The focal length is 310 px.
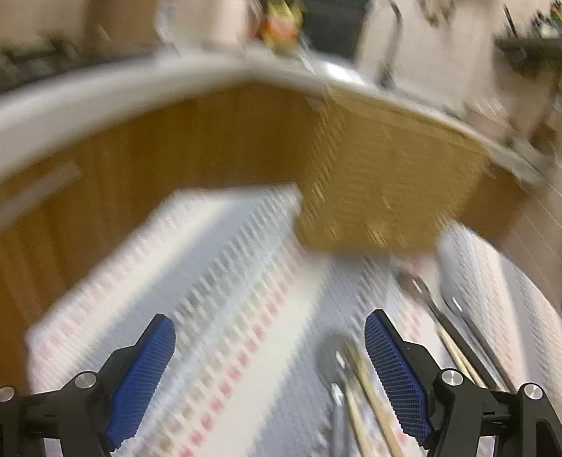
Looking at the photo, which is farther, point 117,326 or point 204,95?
point 204,95

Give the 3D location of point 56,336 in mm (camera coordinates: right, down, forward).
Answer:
(-164, 78, 171)

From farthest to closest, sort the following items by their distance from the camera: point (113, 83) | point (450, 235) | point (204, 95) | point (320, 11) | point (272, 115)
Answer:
point (320, 11) > point (272, 115) > point (204, 95) > point (450, 235) > point (113, 83)

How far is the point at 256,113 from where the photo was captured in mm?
921

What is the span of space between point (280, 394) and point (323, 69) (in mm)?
1293

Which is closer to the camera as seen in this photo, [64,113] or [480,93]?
[64,113]

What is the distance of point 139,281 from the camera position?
9.08 inches

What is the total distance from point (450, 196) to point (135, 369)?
31.5cm

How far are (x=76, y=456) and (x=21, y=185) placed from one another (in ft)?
0.992

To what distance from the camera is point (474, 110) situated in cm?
93.9

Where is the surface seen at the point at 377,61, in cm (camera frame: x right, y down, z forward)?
(45.6, -78.1, 124.1)

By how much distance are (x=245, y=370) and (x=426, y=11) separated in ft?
5.108

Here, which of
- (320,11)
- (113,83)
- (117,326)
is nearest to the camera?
(117,326)

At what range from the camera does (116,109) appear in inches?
13.20

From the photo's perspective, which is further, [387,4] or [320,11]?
[320,11]

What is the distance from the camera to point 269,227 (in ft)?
1.062

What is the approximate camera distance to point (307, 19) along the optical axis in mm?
1236

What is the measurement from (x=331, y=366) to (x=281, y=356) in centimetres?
3.8

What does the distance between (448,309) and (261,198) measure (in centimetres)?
24.7

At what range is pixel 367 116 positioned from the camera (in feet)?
0.710

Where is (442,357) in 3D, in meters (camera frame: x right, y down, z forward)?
(0.148, 0.115, 0.234)

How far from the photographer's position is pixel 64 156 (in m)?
0.282

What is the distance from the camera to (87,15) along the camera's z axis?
539 mm
